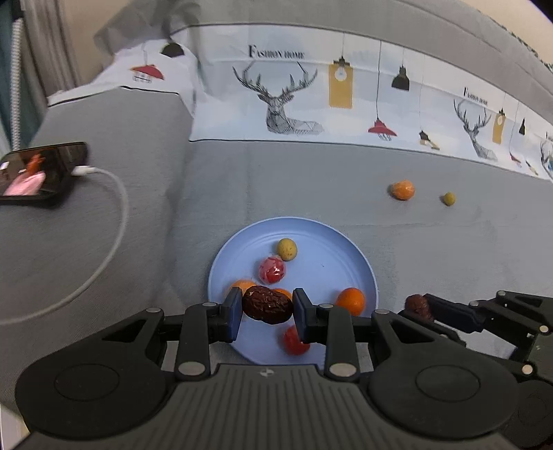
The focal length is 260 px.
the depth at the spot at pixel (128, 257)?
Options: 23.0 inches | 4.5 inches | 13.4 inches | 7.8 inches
7.8 inches
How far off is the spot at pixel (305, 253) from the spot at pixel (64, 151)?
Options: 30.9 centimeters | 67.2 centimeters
30.9 centimeters
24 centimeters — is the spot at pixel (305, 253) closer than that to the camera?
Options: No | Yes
No
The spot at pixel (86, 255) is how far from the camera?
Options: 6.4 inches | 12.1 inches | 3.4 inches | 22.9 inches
6.4 inches
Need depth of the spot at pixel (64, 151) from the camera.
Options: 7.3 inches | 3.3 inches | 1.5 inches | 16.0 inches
7.3 inches
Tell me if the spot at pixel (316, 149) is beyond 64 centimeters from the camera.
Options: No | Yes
No
